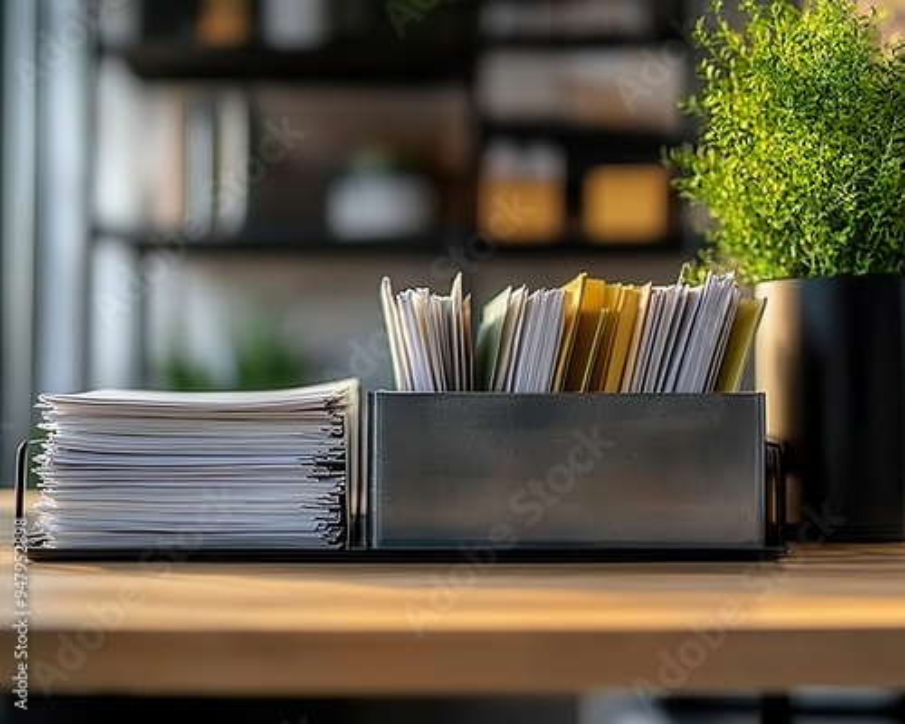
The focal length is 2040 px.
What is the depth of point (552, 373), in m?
1.54
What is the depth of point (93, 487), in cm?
150.3
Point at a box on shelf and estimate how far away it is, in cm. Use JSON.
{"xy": [571, 471], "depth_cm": 150.7}
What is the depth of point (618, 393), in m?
1.52
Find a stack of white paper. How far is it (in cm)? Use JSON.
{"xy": [200, 467], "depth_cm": 150.3}
